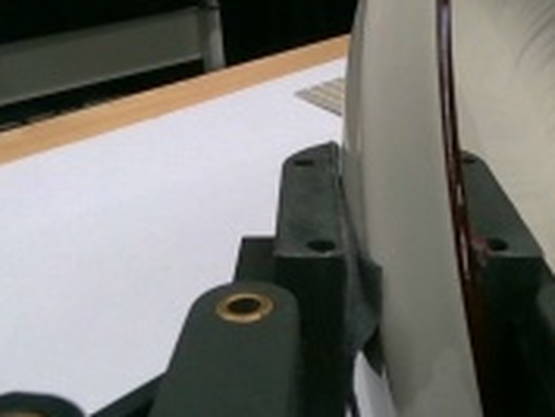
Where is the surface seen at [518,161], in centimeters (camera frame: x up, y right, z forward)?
(1.5, 7.5, 20.8)

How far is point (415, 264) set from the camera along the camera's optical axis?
0.251 ft

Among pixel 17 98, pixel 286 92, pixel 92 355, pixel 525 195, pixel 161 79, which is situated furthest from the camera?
pixel 161 79

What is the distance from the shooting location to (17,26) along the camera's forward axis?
166.0 centimetres

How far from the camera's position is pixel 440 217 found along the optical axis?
7.4cm

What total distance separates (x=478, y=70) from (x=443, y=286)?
0.130 m

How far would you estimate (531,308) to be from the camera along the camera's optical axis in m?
0.073

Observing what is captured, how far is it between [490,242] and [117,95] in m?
1.865

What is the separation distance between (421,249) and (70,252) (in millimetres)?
311

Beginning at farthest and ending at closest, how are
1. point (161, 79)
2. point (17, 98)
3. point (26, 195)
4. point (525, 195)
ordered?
point (161, 79) > point (17, 98) > point (26, 195) > point (525, 195)

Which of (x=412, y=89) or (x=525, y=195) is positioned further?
(x=525, y=195)

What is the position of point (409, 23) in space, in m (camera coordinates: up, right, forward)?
(0.022, 0.016, 0.080)

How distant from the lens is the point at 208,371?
64 millimetres

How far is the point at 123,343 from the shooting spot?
0.300 meters

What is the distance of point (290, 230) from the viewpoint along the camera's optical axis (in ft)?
0.287

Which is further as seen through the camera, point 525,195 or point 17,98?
point 17,98

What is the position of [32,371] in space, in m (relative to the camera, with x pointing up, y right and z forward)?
(-0.067, -0.100, 0.289)

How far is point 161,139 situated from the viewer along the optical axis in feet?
1.541

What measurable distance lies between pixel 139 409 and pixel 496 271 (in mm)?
42

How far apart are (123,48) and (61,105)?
8.72 inches

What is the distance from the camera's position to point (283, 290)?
7.6 cm

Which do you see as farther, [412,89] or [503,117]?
[503,117]

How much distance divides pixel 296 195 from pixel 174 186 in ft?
1.063
